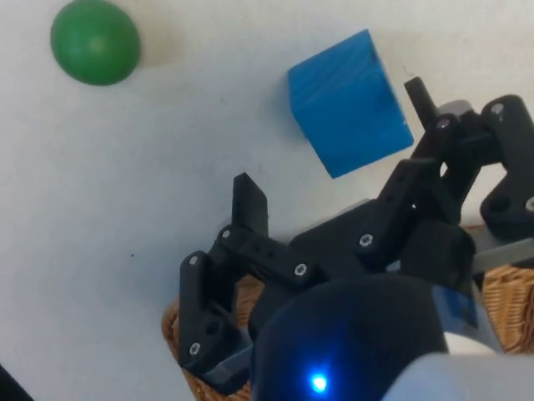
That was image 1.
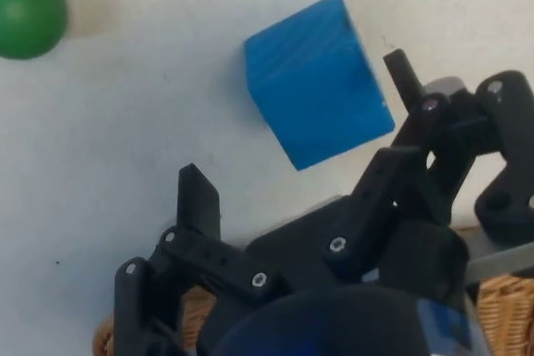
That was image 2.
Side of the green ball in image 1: left.
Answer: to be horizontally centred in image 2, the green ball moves right.
